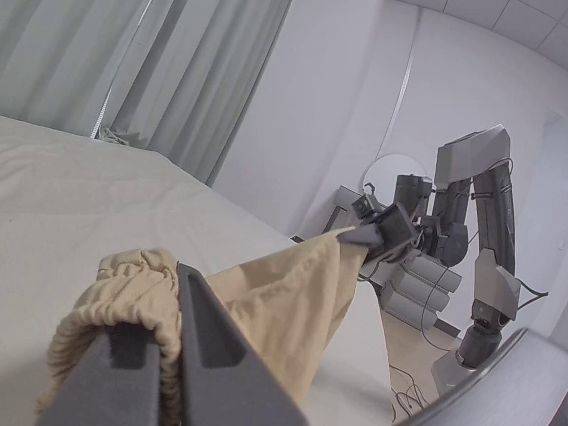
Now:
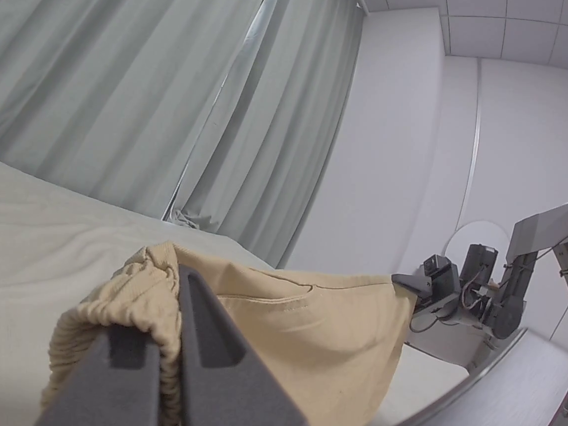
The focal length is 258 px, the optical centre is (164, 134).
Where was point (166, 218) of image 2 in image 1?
[96, 136]
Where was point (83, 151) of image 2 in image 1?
[7, 76]
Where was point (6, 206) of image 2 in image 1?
out of view
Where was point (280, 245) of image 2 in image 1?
[210, 157]
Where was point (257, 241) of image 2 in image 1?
[187, 154]
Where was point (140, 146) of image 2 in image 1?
[64, 68]
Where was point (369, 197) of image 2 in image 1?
[293, 119]
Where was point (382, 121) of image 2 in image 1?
[313, 50]
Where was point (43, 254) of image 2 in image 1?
out of view
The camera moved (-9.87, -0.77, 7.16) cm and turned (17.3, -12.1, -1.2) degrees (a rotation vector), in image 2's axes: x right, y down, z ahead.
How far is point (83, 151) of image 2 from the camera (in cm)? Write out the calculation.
Same point in image 1: (7, 76)
Lens distortion: too large to triangulate
Depth by eye ≈ 102.5 cm
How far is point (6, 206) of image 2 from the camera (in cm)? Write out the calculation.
Same point in image 1: out of view, so can't triangulate
Depth by eye ≈ 54.9 cm
